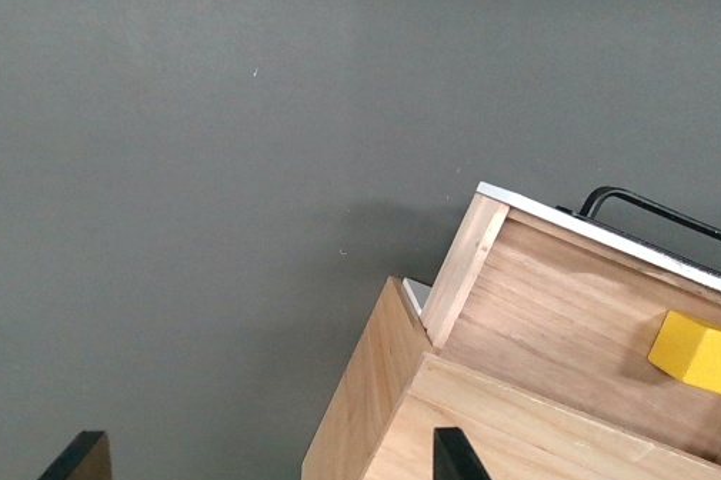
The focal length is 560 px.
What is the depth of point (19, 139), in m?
0.571
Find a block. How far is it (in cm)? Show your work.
Pixel: (706, 356)
Edges: (691, 385), (716, 326)
Apparent size = √((716 - 691)² + (385 - 326)²) = 64 px
Actual size ≈ 5.2 cm
Depth = focal length · actual size / apparent size = 560 · 5.2 / 64 = 45.5 cm
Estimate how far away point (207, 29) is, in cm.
54.1
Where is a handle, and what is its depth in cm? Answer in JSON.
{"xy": [607, 192], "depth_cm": 42.9}
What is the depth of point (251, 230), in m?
0.591
